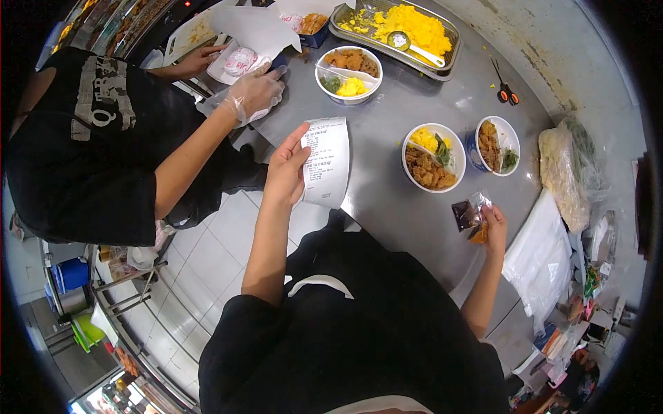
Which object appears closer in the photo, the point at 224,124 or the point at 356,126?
the point at 224,124

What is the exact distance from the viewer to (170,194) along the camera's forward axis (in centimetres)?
28.4

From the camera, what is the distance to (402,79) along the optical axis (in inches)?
15.93

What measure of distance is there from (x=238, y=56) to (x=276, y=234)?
432 millimetres

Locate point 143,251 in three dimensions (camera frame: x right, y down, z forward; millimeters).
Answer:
(-1298, 315, 1037)

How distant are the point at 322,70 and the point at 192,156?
0.959 feet

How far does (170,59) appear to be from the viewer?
1.469 feet

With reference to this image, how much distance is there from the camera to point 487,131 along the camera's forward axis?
1.040ft

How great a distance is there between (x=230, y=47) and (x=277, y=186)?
43.1 centimetres

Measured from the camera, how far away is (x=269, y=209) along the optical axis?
307mm

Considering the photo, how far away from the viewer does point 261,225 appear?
0.312 metres

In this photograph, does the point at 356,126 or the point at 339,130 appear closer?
the point at 339,130

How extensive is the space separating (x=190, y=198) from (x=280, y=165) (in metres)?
0.294

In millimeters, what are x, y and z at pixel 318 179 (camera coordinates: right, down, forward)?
(-18, -43, 338)

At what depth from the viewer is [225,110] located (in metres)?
0.321

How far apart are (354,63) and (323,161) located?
203mm

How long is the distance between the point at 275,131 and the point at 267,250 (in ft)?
0.913

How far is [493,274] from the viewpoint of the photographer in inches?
12.79

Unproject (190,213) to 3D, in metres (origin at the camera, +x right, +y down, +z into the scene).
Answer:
(-0.342, 0.018, 0.442)

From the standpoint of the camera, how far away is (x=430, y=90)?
40.5 centimetres
